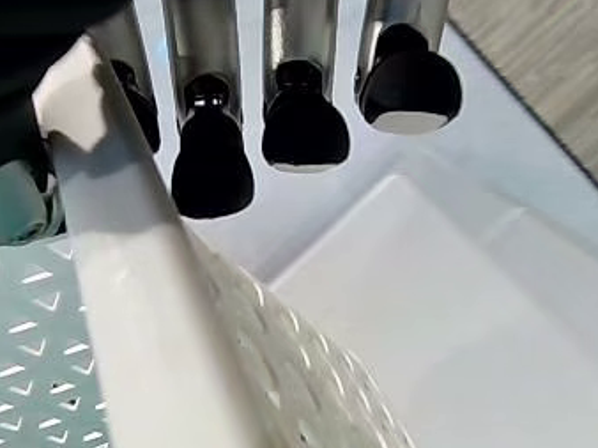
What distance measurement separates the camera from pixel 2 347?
5.24 inches

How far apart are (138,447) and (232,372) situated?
0.41 inches

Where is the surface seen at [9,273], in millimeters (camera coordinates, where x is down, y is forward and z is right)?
(11, 118, -65)

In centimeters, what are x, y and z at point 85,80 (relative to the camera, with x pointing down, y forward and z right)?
(-2.2, 8.3, -3.3)

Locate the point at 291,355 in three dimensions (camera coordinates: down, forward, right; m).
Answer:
(0.031, 0.134, -0.002)

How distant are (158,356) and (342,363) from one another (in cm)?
12.9

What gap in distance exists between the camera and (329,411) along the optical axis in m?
0.13

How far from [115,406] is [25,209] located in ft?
0.14

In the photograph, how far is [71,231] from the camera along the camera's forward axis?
67mm

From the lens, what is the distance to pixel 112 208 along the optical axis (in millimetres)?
67

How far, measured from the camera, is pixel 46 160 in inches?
3.06

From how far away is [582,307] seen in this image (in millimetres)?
265

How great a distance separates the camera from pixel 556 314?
0.27 m

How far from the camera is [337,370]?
165 millimetres

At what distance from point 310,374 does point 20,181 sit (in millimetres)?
88

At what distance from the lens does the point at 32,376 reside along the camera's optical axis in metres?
0.15
